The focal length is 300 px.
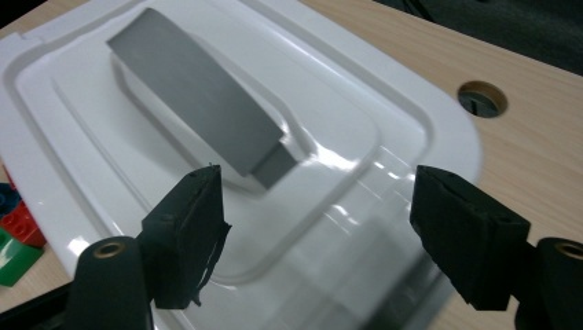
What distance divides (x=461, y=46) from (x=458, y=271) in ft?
1.13

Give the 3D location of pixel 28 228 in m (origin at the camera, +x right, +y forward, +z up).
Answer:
(-0.214, 0.241, -0.052)

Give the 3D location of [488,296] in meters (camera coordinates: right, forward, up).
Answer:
(0.048, 0.073, -0.032)

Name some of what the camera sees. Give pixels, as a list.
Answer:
- lid [206, 138]

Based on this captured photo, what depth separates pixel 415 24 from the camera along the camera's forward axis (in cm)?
36.3

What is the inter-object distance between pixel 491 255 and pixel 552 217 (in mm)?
242

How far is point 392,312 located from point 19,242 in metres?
0.28

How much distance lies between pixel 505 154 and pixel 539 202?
0.05 meters

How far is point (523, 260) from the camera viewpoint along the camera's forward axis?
0.07 metres

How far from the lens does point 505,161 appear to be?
0.884 feet

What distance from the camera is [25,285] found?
239mm

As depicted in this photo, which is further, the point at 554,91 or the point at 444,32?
the point at 444,32

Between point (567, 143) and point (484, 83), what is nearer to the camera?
point (567, 143)

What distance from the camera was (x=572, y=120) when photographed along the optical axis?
0.941 ft

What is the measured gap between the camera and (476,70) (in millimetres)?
323

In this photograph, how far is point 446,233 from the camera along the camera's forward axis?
8.3 centimetres

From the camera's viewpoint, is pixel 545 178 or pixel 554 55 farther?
pixel 554 55

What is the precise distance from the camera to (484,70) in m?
0.32
